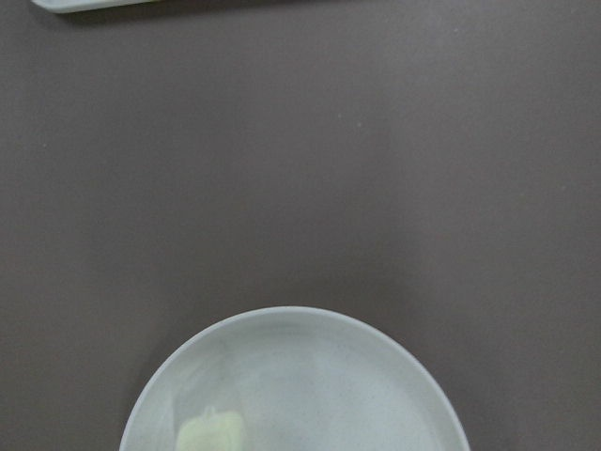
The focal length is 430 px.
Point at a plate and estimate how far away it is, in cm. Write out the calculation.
Position in the image: (278, 378)
Edge pixels: (150, 379), (433, 379)
Span in the image = 433 - 150 = 283 px
Actual span ≈ 15.9 cm
Depth = focal length · actual span / span in the image = 430 · 15.9 / 283 = 24.2 cm
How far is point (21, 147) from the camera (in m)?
0.32
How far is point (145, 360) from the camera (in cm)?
28.2
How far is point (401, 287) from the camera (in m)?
0.27
